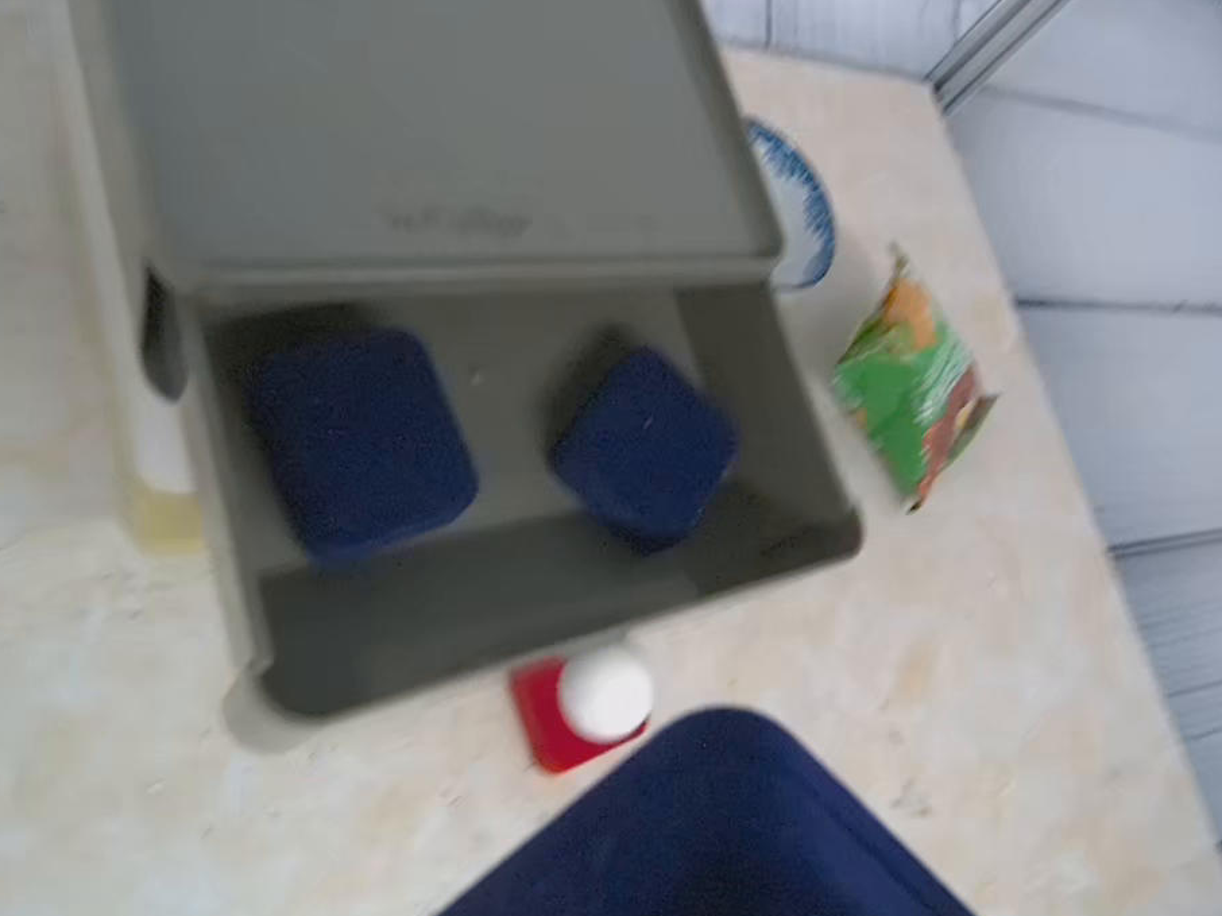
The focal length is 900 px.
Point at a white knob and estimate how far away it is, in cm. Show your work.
Position in the image: (607, 691)
Edges: (561, 713), (652, 675)
Apparent size = sqrt((652 - 561)^2 + (713 - 675)^2) = 99 px
Actual size: about 2.9 cm
Depth = focal length * actual size / apparent size = 900 * 2.9 / 99 = 26.4 cm
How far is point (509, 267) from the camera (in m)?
0.260
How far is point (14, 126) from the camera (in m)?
0.406
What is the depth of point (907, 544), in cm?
61.5
